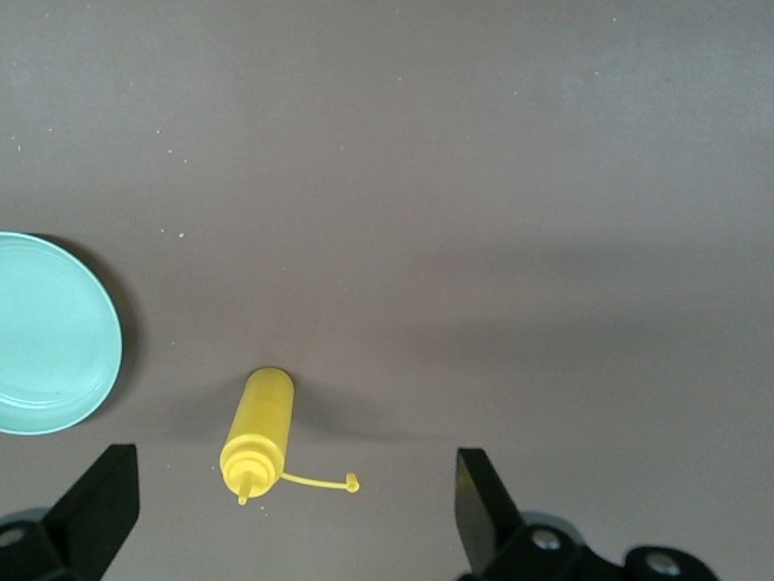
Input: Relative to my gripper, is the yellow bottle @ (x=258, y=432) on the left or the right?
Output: left
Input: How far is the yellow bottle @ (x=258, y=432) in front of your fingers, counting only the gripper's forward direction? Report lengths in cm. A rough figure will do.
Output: ~22 cm
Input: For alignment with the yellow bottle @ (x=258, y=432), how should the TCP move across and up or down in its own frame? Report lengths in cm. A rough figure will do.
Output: 5 cm to the left / 9 cm down
